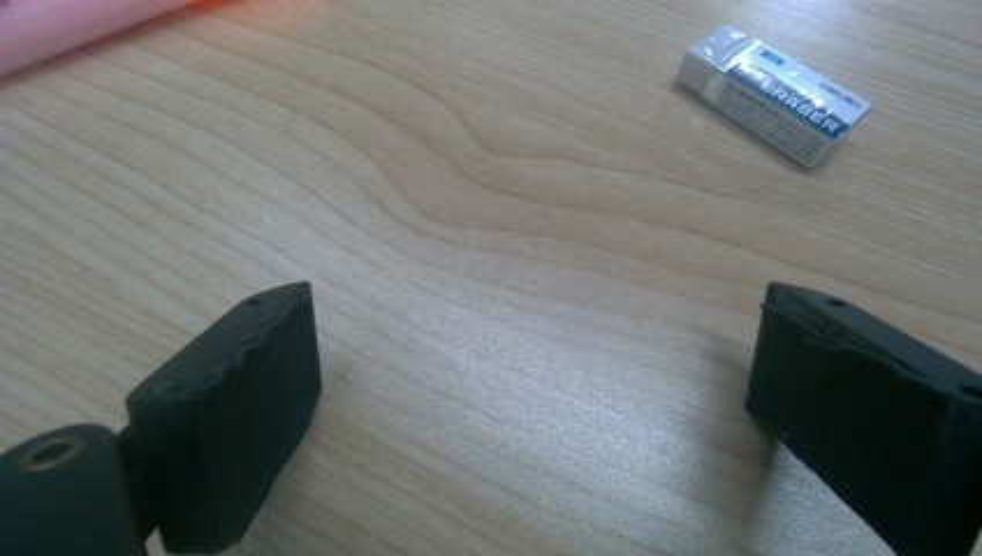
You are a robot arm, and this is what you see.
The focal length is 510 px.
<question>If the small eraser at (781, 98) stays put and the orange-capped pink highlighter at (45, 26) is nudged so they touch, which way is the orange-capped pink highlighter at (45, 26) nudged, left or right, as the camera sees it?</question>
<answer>right</answer>
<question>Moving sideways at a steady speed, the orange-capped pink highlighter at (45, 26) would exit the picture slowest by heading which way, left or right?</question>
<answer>right</answer>
